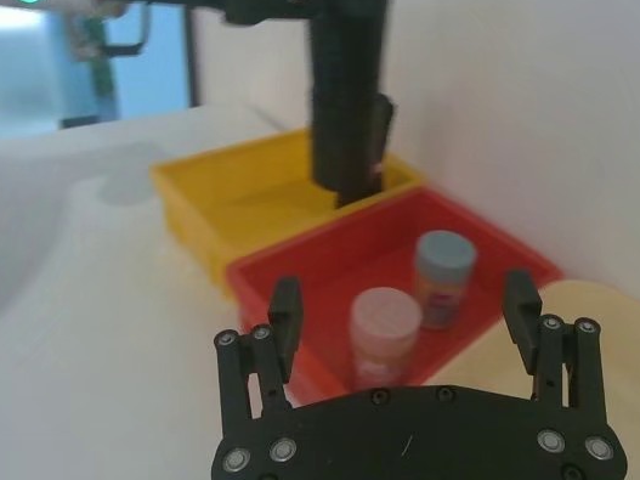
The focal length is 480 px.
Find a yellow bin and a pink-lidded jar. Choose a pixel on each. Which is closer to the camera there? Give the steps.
Yellow bin: at (239, 198), depth ≈ 56.4 cm
Pink-lidded jar: at (385, 322), depth ≈ 32.8 cm
Compare the depths: 32.8 < 56.4
Answer: pink-lidded jar
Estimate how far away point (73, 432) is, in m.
0.325
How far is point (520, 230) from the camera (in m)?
0.467
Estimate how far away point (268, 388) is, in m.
0.133
